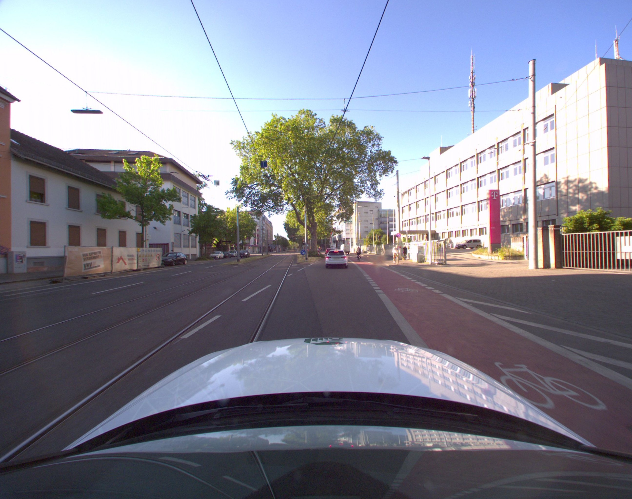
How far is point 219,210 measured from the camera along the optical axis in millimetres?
56615

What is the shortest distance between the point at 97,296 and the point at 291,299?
711 centimetres

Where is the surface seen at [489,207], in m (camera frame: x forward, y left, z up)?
(22.23, -15.88, 3.74)

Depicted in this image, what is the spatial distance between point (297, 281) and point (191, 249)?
1566 inches

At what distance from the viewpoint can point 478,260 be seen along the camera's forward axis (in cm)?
2045

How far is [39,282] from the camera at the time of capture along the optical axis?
12941 mm

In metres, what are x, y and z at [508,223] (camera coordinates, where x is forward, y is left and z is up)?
(40.01, -31.91, 4.09)

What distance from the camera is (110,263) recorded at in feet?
53.1

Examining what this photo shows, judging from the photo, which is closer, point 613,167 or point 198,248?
point 613,167

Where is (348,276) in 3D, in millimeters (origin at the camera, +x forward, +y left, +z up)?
(13087, -1548, -1535)

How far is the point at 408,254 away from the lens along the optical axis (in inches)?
1060

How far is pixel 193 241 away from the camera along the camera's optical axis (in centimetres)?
4489

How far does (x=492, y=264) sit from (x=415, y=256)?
640 centimetres

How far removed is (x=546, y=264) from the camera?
13.6m

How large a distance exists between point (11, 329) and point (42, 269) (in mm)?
19075

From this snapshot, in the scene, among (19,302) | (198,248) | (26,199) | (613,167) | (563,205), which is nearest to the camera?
(19,302)

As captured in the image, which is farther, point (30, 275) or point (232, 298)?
point (30, 275)

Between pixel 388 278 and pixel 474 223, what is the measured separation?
4544 centimetres

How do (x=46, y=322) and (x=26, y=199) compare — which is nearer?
(x=46, y=322)

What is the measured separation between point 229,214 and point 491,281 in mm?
58802

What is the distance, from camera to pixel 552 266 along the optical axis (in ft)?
43.5

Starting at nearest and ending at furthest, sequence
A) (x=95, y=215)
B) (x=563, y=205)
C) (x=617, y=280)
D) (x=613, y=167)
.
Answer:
(x=617, y=280) < (x=95, y=215) < (x=613, y=167) < (x=563, y=205)

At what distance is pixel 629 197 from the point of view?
27.5 m
